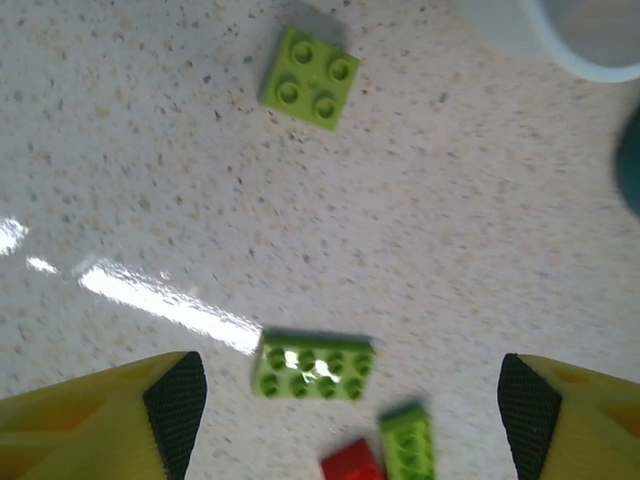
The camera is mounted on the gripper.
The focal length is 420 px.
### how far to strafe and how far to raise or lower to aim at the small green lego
Left by 1.7 centimeters and up by 4.6 centimeters

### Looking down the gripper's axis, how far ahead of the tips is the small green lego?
10.8 centimeters

